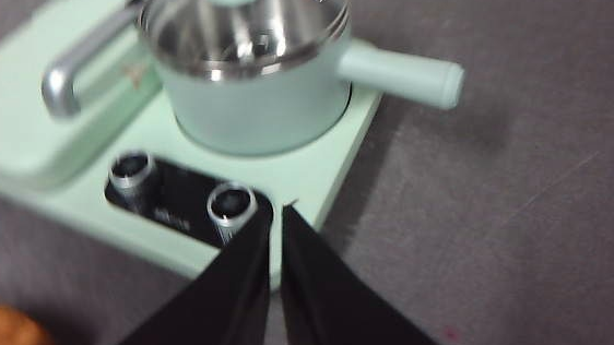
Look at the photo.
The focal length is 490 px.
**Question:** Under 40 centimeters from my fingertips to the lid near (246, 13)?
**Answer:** Yes

